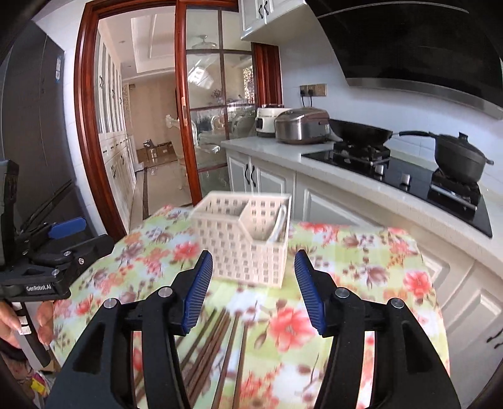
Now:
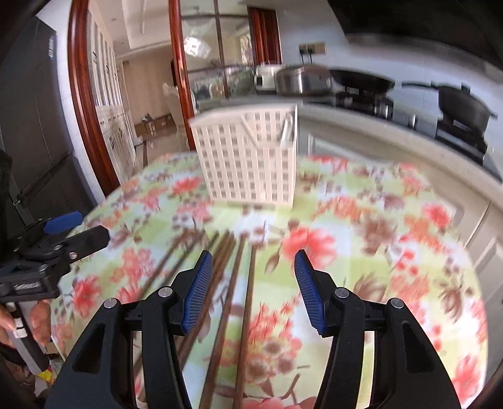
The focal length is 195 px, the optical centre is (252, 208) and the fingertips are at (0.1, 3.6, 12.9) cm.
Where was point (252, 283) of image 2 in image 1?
[243, 356]
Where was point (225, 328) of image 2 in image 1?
[222, 387]
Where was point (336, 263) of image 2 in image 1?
[313, 341]
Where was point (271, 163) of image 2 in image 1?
[263, 255]
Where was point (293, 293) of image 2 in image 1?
[275, 364]
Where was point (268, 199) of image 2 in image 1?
[260, 279]
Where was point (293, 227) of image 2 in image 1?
[280, 307]
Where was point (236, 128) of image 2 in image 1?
[232, 225]
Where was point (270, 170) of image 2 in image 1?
[263, 260]
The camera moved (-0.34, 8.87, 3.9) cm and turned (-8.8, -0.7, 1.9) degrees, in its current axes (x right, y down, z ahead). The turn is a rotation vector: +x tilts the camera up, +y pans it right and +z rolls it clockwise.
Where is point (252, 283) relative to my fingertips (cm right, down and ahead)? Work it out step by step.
Match in image 1: (243, 356)
Lens distortion: too large to triangulate
Estimated depth ≈ 20.5 cm
Right of the camera ≈ 0.0 cm
Down from the camera ≈ 8.4 cm
From the fingertips = (right, down, depth) − fingertips = (0.0, 8.4, 20.5) − (0.1, 3.6, 12.9) = (-0.1, 4.8, 7.6) cm
Would closing now pinch that exact spot? no
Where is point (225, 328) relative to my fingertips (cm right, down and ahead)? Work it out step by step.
Match in image 1: (222, 387)
Lens distortion: too large to triangulate
Estimated depth ≈ 16.4 cm
Right of the camera ≈ -2.7 cm
Down from the camera ≈ 11.9 cm
From the fingertips = (right, down, depth) − fingertips = (-2.7, 11.9, 16.4) − (0.1, 3.6, 12.9) = (-2.8, 8.3, 3.5) cm
Would closing now pinch that exact spot? no
